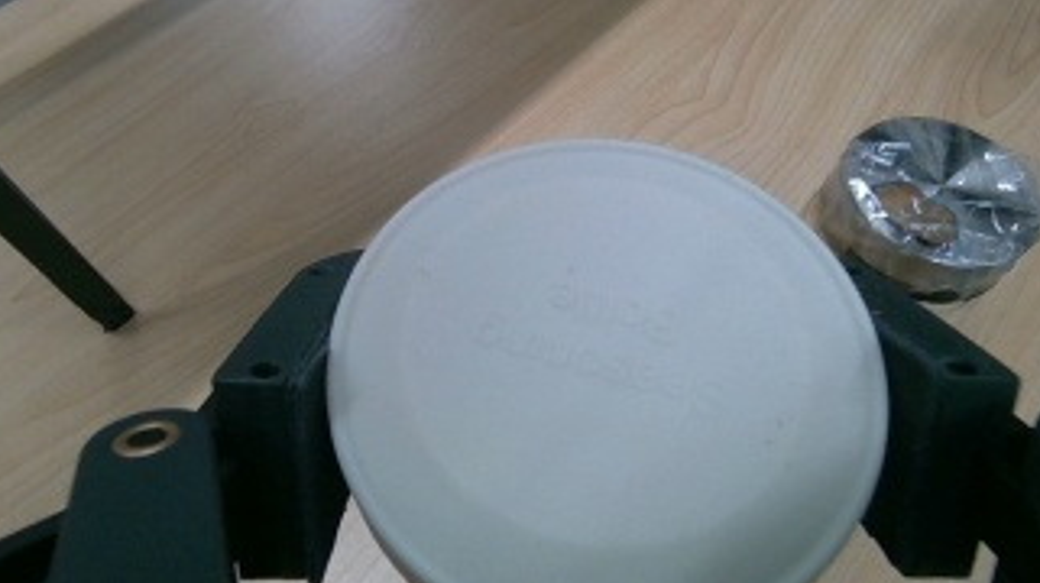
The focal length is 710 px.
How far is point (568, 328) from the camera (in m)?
0.087
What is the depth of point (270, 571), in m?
0.081
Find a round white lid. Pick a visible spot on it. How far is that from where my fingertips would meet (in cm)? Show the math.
Where the fingertips would meet: pixel (561, 304), depth ≈ 11.4 cm
Round white lid: pixel (610, 393), depth ≈ 8.3 cm
Forward = object depth - fingertip depth = 8.3 - 11.4 = -3.1 cm
Right of the fingertips ≈ 0.3 cm
Down from the fingertips ≈ 0.9 cm
Distance = √(forward² + right² + down²) = √((-3.1)² + 0.3² + 0.9²) = 3.2 cm
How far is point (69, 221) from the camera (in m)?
0.421
